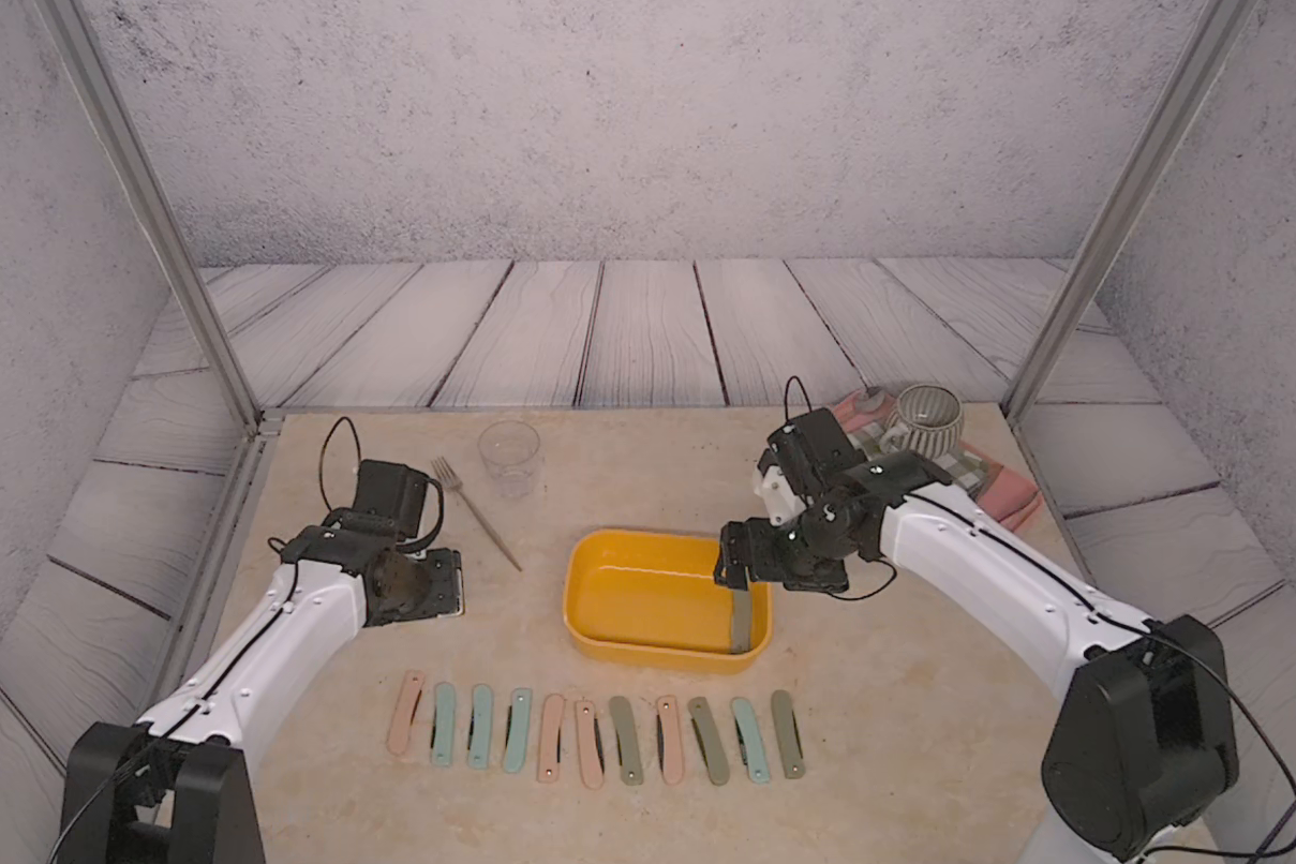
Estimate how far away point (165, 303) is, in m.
1.06
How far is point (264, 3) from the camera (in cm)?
84.2
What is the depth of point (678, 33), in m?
0.87
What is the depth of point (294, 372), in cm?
122.1
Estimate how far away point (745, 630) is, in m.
0.98
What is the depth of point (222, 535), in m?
1.12
